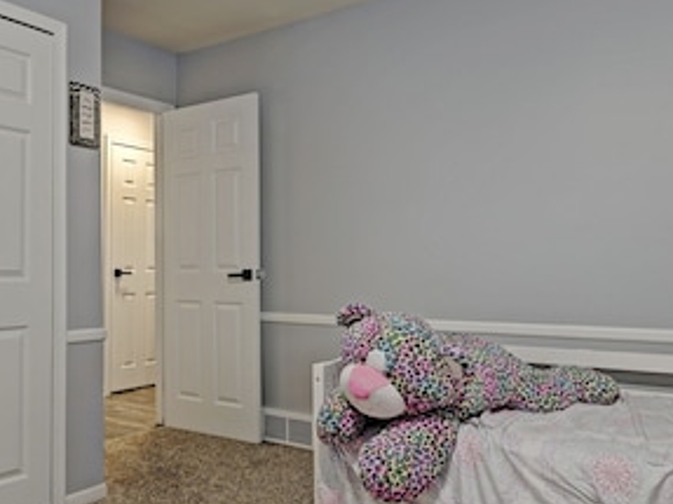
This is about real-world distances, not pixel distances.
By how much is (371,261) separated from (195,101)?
164cm

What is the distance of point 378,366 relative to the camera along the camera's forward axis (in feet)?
6.79

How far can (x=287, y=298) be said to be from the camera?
13.2 feet

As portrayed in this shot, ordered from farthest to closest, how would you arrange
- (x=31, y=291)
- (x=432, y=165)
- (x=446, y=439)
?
1. (x=432, y=165)
2. (x=31, y=291)
3. (x=446, y=439)

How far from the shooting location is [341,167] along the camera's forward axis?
3865 millimetres

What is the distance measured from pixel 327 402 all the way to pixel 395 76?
204 cm

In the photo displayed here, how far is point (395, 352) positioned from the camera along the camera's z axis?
2.09m

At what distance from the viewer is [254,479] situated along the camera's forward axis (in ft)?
10.7

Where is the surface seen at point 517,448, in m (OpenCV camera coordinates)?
(0.51, 0.56, 2.00)

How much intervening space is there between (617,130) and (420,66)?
1.02 m

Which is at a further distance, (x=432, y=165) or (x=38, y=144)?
(x=432, y=165)

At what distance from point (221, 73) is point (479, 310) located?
218cm

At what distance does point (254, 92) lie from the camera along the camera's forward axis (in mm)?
4133

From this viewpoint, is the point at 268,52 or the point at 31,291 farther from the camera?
the point at 268,52

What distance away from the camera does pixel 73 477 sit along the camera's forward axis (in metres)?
2.88

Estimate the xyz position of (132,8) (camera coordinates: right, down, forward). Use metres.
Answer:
(-1.12, -1.33, 3.77)

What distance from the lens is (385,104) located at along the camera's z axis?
372cm

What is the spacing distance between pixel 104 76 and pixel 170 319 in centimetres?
154

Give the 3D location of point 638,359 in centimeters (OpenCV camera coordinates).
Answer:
(124, 45, 295)

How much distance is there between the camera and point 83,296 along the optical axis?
2957mm

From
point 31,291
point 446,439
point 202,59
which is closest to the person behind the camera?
point 446,439

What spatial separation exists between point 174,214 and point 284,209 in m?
0.77

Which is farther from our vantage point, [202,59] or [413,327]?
[202,59]
